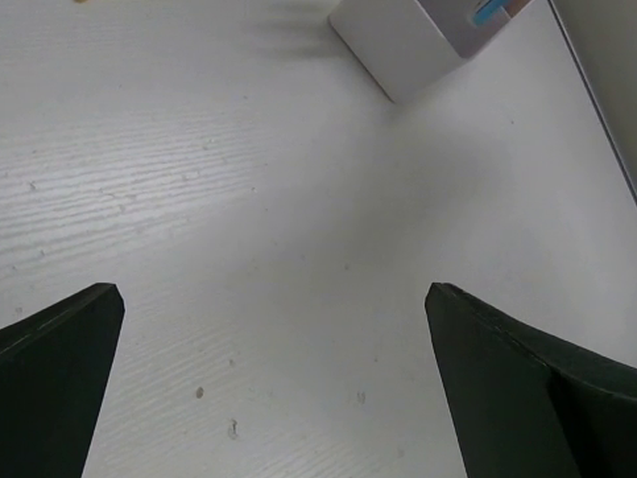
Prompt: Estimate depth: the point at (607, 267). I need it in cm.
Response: about 54.3 cm

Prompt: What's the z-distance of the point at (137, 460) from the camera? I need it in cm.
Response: about 24.6 cm

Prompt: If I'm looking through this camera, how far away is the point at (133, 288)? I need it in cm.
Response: about 26.6 cm

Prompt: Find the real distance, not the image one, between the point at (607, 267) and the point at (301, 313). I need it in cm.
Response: about 38.0 cm

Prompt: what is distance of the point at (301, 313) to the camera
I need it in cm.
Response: about 32.0 cm

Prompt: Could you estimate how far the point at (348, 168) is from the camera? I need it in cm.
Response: about 37.4 cm

